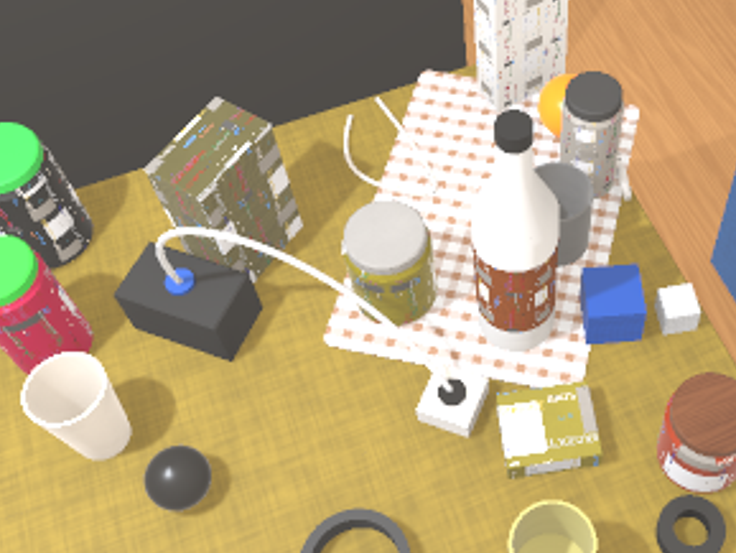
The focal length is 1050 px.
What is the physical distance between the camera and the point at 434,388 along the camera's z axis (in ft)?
3.232

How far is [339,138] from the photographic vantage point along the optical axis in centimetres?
118.9

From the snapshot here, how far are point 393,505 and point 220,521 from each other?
0.154 m

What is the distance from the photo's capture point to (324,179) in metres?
1.162

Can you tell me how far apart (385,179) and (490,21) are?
205 mm

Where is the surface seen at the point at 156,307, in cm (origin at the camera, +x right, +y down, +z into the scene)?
(-19.2, 2.8, 102.0)

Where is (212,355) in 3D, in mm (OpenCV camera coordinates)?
(-148, 76, 1063)

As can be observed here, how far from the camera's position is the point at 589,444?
93.4cm

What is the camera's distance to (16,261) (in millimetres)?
968

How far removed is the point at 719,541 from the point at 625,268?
0.267 metres

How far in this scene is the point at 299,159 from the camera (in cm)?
118.1

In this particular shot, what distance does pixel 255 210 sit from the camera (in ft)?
3.413

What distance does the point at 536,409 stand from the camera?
0.959 meters

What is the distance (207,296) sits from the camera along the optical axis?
1.019m

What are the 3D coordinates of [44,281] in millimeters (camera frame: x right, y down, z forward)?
(-279, 4, 982)
